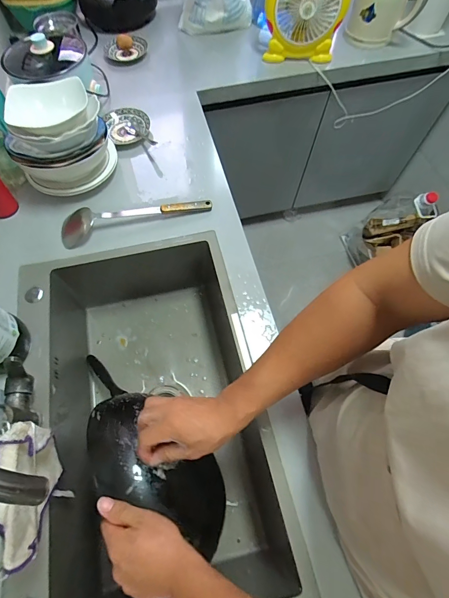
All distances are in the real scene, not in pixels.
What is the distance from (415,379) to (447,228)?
0.14 m

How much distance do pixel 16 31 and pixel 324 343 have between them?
1597 millimetres

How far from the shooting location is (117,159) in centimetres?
84.3

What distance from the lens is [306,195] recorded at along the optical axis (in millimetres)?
1872

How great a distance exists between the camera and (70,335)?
819 mm

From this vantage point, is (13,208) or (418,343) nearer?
(418,343)

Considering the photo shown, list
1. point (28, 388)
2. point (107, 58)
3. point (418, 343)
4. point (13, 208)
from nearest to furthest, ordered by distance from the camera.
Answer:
1. point (418, 343)
2. point (28, 388)
3. point (13, 208)
4. point (107, 58)

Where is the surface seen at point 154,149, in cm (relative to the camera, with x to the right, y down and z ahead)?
(-19.9, -42.6, 88.1)

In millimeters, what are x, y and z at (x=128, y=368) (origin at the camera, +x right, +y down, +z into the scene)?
(-252, 179, 825)

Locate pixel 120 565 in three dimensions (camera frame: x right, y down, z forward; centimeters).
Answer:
(-12.6, 31.9, 39.0)

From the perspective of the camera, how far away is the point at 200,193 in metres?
0.84

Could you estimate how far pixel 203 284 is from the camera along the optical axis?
89.7 centimetres

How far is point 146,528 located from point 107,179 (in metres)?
0.77

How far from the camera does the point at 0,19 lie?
107.7cm

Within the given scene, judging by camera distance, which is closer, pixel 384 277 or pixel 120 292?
pixel 384 277

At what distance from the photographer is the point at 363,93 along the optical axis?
1243mm

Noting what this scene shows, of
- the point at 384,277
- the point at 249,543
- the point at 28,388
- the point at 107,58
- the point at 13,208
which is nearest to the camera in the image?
the point at 384,277

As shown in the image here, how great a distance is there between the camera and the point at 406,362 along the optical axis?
306mm

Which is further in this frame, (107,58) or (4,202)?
(107,58)

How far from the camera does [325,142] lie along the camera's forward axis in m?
1.50

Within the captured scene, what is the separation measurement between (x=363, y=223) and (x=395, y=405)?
4.854ft

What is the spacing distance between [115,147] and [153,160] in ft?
0.35

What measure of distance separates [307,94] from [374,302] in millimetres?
1083
